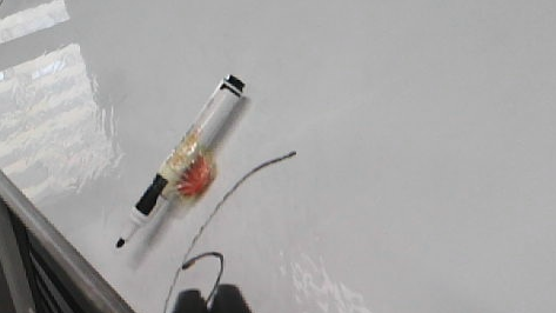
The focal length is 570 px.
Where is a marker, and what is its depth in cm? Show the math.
Position in the image: (198, 139)
Edges: (121, 246), (239, 80)
Size in pixels = sqrt((239 - 121)**2 + (246 - 80)**2) = 204 px
Physical size ~ 13.8 cm
Depth = focal length * physical size / size in pixels = 570 * 13.8 / 204 = 38.6 cm
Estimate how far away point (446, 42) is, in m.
0.29
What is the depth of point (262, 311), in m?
0.32
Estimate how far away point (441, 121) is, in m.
0.28
